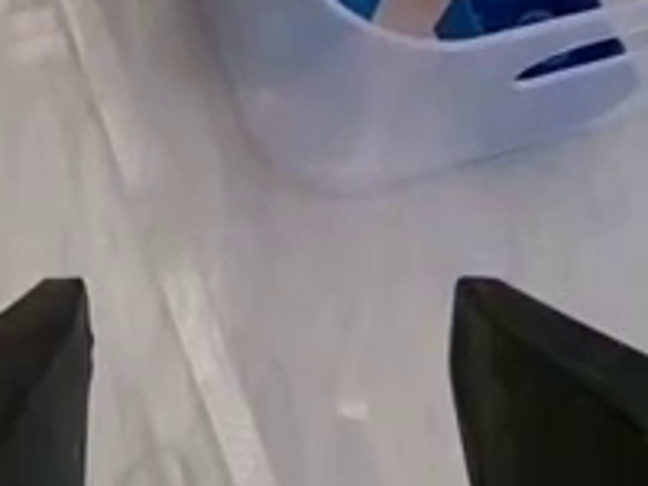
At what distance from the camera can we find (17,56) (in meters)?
0.246

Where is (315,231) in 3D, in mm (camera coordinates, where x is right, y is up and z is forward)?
(-3, 3, 247)

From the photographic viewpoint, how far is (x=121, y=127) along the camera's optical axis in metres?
0.246

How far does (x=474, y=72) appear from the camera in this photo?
195 mm

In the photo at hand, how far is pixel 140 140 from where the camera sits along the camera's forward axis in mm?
246

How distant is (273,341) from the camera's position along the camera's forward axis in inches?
9.30

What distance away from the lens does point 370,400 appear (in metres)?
0.236

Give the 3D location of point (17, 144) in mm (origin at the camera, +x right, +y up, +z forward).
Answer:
(-72, 23, 239)

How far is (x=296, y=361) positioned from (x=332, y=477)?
0.025 meters

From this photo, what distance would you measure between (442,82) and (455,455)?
0.085 meters

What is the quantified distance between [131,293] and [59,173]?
3.3 centimetres

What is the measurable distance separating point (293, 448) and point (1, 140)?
0.314ft

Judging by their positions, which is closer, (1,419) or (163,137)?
(1,419)

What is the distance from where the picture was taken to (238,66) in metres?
0.243

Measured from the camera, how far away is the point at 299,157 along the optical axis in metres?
0.244

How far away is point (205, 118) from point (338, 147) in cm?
3.9

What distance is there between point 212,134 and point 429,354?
71 mm

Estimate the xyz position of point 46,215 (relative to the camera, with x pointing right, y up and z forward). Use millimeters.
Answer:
(-63, 6, 235)

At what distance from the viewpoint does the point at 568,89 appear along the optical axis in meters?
0.228
